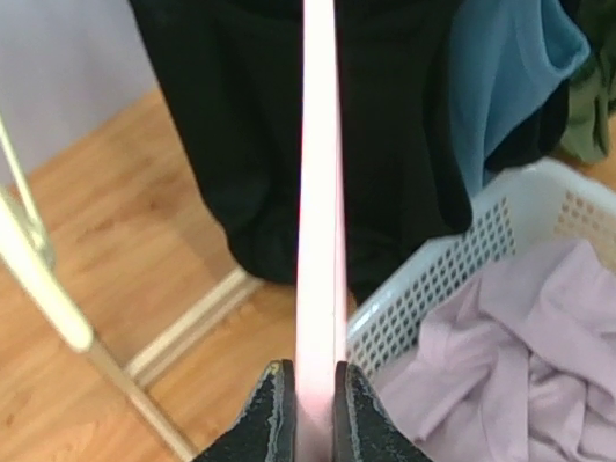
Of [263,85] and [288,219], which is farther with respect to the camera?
[288,219]

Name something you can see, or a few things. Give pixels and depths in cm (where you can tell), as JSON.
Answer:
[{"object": "lilac garment", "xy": [536, 375], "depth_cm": 55.3}, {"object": "bare pink hanger", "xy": [322, 123]}]

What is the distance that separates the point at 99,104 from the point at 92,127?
31mm

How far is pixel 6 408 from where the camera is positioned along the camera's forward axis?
2.399ft

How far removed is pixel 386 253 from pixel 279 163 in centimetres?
12.6

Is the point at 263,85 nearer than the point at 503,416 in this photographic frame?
No

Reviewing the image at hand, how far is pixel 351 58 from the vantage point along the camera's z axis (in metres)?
0.49

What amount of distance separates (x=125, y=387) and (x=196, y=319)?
3.75 inches

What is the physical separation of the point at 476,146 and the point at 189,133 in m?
0.25

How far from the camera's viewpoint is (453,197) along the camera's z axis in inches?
23.47

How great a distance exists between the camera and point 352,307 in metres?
0.70

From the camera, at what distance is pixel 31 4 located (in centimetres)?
78.5

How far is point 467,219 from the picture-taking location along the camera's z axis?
61.2 cm

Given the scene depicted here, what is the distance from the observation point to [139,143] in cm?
90.1

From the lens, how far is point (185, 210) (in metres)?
0.83

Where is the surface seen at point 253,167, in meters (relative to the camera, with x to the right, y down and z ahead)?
(-0.049, -0.056, 0.685)

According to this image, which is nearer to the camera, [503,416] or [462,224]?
[503,416]

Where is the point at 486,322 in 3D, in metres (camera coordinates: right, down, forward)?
(0.148, 0.076, 0.615)
